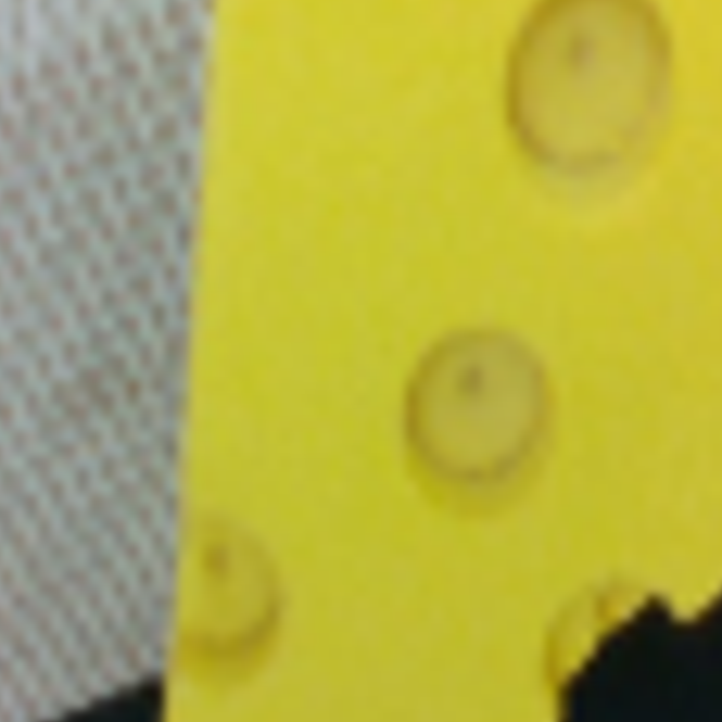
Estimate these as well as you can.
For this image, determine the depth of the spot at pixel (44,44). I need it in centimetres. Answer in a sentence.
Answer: The spot at pixel (44,44) has a depth from the camera of 12.2 cm.
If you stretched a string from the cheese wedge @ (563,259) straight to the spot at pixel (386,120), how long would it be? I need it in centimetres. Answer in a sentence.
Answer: Going straight from the cheese wedge @ (563,259) to the spot at pixel (386,120) covers 1.3 cm.
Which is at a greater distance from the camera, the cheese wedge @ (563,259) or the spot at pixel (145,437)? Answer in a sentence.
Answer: Seen from the camera, of the cheese wedge @ (563,259) and the spot at pixel (145,437) the further one is the spot at pixel (145,437).
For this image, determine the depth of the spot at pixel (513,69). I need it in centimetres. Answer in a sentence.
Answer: Seen from the camera, the spot at pixel (513,69) lies at a depth of 9.0 cm.
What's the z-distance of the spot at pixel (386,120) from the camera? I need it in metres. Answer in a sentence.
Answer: In this image, the depth of the spot at pixel (386,120) is roughly 0.089 m.
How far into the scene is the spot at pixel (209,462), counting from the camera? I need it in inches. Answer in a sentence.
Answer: The distance from the camera to the spot at pixel (209,462) is 3.8 in.
